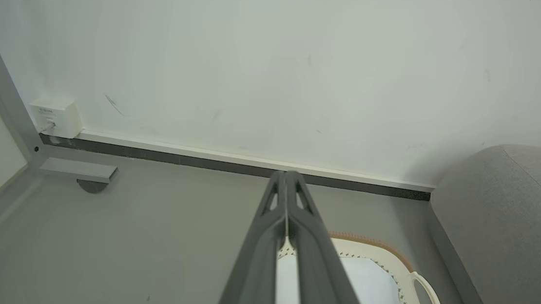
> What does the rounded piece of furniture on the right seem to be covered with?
It seems to be covered in woven upholstery fabric.
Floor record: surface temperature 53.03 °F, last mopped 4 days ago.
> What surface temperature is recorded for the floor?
53.03 °F
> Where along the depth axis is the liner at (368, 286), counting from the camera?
Roughly 448 millimetres
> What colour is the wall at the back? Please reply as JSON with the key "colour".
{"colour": "white"}
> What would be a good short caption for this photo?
Gripper above a floor beside a wall
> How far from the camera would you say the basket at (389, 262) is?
Roughly 452 millimetres
